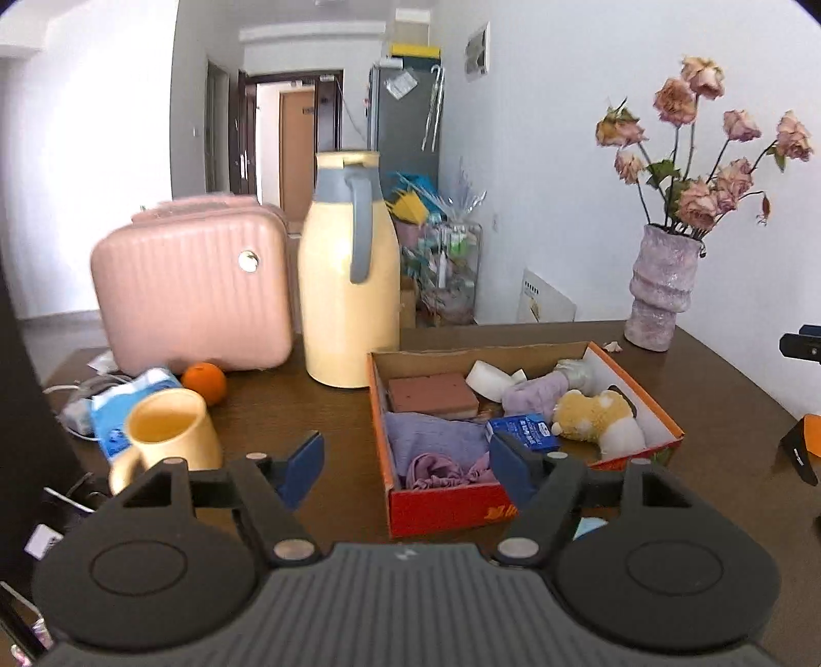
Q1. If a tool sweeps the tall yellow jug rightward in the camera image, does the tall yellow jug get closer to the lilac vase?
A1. yes

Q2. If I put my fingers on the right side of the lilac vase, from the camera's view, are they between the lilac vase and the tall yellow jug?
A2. no

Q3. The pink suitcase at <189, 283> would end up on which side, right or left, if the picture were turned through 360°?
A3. left

